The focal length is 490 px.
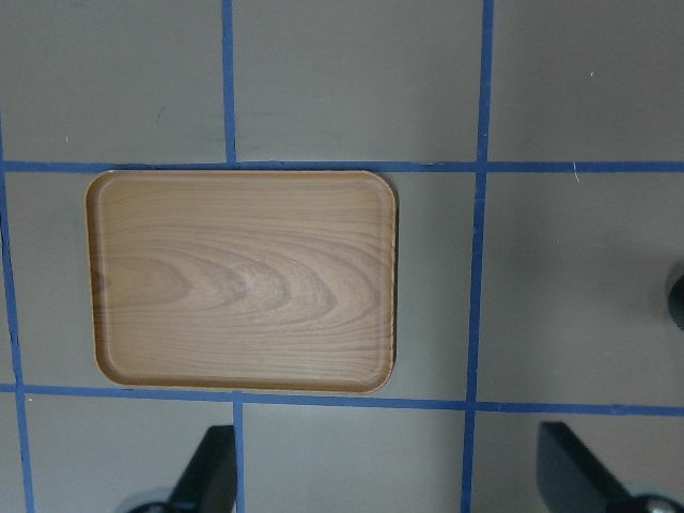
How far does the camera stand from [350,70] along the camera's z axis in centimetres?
46.7

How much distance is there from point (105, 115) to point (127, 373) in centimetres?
26.6

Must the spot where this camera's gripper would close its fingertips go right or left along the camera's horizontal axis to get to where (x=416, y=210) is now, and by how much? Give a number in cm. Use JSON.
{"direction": "right", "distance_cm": 5.6}

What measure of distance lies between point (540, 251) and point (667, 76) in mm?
194

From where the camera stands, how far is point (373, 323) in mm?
498

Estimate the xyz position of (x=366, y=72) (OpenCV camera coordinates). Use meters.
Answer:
(0.018, -0.173, 0.466)

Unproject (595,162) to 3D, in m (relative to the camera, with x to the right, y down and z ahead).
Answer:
(0.234, -0.087, 0.463)

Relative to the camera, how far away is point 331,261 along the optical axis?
492mm

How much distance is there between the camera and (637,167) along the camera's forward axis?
1.513ft

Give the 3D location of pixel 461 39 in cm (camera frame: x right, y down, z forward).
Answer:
(10.6, -20.0, 45.6)

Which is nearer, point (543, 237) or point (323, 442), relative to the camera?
point (543, 237)

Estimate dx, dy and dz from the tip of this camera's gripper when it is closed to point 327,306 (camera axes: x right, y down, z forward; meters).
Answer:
(-0.031, -0.007, 0.338)

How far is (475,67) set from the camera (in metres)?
0.46

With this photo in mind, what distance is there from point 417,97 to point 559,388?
0.32 metres

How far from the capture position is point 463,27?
45.4 centimetres

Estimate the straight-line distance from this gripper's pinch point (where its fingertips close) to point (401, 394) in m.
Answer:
0.36

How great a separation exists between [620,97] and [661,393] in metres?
0.29

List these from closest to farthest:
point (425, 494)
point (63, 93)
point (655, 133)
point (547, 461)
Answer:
point (547, 461) < point (655, 133) < point (63, 93) < point (425, 494)

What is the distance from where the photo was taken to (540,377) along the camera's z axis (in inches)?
19.53

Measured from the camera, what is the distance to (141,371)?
0.52 m

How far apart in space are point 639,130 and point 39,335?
2.090 ft

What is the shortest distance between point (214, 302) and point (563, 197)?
1.179ft

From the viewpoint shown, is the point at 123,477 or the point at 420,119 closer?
the point at 420,119

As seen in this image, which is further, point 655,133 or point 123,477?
point 123,477

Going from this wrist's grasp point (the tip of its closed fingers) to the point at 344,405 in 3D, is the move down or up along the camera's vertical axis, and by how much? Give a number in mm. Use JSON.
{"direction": "down", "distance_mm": 98}

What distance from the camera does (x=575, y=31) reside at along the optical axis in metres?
0.45

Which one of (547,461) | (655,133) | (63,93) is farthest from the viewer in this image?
(63,93)
